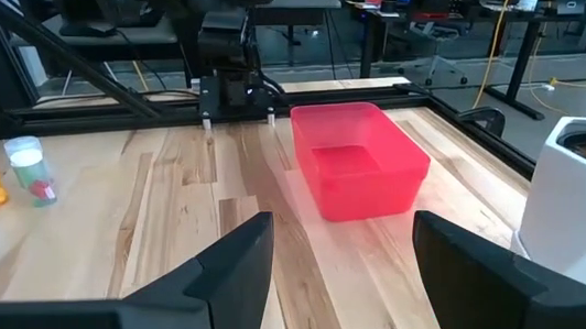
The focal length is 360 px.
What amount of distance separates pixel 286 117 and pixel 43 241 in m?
0.392

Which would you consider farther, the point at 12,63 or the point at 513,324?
the point at 12,63

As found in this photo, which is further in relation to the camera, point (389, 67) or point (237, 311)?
point (389, 67)

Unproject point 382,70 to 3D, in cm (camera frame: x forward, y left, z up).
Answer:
(349.5, -89.3, 92.8)

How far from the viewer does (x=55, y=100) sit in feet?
2.251

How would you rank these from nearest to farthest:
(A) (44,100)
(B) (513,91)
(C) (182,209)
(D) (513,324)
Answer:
(D) (513,324) < (C) (182,209) < (A) (44,100) < (B) (513,91)

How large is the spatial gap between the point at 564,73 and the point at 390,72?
2113 millimetres

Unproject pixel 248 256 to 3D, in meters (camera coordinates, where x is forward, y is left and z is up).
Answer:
(0.079, 0.010, -0.020)

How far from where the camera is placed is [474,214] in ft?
1.320

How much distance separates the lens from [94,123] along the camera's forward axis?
57.8 centimetres

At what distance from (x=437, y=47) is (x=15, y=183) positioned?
3771 mm

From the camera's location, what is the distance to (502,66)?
3.464 m

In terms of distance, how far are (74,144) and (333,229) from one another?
0.412 metres

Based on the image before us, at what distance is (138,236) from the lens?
374mm

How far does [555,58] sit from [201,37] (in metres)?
5.324

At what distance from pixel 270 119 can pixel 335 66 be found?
10.360ft

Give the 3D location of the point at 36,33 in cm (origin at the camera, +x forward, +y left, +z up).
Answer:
(50.8, 34.9, 17.9)

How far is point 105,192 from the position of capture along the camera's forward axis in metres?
0.441

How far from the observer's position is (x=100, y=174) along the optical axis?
0.475m

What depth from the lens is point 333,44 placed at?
3603mm

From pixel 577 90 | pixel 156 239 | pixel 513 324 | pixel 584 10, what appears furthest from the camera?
pixel 577 90

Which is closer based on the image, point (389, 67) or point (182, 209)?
point (182, 209)

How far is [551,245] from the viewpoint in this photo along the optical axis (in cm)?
27.8
